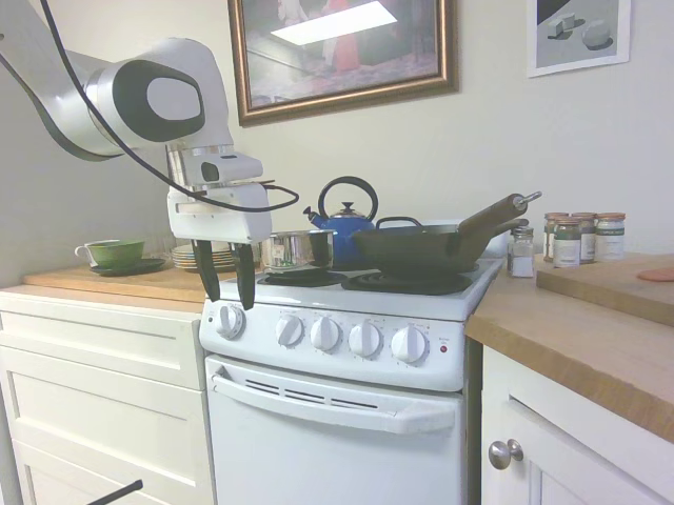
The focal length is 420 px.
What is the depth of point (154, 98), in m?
0.44
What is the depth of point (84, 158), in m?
0.52
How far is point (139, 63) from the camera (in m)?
0.44
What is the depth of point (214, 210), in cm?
55.4
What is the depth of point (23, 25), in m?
0.44
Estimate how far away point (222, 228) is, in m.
0.55
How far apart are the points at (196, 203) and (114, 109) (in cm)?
17.2
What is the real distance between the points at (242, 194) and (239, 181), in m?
0.02
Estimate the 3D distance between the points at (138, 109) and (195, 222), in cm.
18.9
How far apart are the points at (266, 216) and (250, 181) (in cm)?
4.8
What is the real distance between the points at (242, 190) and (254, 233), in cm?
5.3
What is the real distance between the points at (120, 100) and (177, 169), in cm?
12.3
